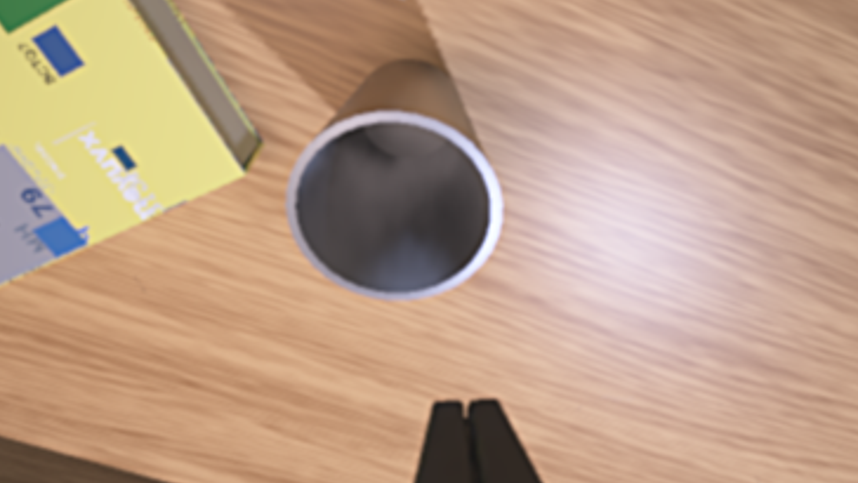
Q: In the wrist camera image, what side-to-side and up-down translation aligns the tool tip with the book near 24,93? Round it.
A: Jog 16 centimetres left and 5 centimetres up.
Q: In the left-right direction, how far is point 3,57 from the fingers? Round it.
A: I'd say 17 centimetres left.
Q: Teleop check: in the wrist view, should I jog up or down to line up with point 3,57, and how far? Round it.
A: 6 centimetres up relative to the gripper axis.
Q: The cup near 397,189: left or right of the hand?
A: That's left.
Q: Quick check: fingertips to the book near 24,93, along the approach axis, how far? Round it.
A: 14 centimetres along the approach axis.
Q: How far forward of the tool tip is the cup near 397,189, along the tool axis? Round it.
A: About 14 centimetres.
